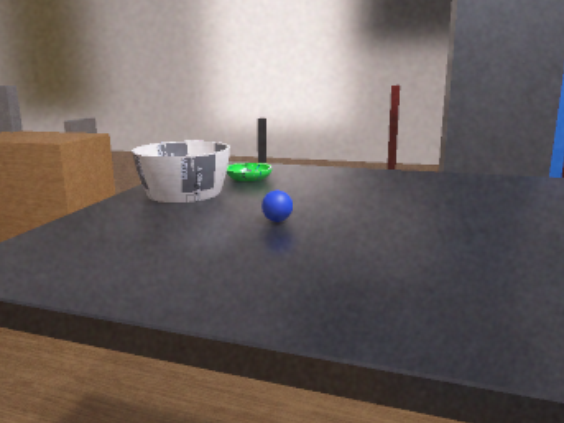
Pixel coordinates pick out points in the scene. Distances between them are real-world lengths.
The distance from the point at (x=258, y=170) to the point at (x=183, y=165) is 23.2 centimetres.
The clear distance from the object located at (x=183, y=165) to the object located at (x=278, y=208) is 11.9 centimetres.
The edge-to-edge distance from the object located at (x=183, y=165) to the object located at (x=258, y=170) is 3.3 centimetres.
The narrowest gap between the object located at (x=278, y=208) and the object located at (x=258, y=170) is 19.1 centimetres.
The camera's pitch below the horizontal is 17 degrees.
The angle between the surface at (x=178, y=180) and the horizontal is 76 degrees.
